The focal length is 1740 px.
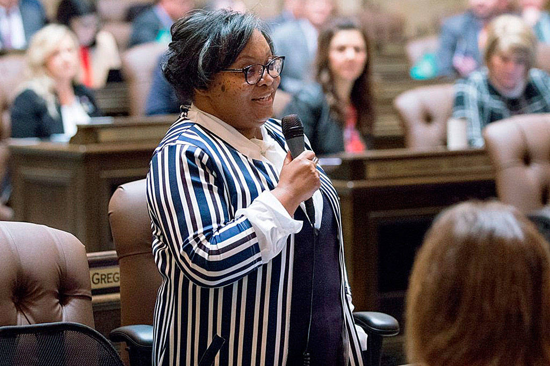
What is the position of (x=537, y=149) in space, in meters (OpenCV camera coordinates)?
(1.04, -0.13, 6.89)

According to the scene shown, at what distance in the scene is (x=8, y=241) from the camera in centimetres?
364

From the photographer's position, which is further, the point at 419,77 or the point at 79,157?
the point at 419,77

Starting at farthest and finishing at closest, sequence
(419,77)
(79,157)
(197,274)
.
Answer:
(419,77)
(79,157)
(197,274)

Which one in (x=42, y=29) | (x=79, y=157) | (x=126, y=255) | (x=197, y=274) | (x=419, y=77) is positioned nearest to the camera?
(x=197, y=274)

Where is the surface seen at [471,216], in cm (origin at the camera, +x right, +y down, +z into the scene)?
(22, 4, 193)

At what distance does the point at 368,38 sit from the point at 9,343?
4.96 m

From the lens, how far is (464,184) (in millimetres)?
7363

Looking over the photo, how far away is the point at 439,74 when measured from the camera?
12109 mm

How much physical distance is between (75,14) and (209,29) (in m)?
7.57

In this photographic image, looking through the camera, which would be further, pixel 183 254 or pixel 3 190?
pixel 3 190

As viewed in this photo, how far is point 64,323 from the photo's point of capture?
326 cm

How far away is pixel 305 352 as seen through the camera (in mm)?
3283

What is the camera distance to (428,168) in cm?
724

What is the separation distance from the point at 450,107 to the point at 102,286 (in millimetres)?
4949

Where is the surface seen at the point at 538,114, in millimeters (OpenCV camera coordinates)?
(1241, -325, 8211)

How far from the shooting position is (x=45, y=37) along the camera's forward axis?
9.09 m

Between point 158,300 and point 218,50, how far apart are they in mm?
515

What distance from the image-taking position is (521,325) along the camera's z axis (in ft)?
6.26

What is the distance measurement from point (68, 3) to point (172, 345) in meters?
7.86

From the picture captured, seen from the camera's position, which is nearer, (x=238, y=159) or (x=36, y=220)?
(x=238, y=159)

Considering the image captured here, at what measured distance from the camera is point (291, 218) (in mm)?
3074

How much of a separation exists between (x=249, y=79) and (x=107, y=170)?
15.0 feet
